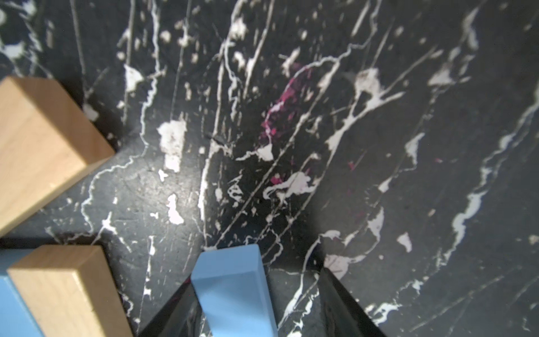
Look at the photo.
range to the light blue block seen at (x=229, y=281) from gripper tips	2.6 cm
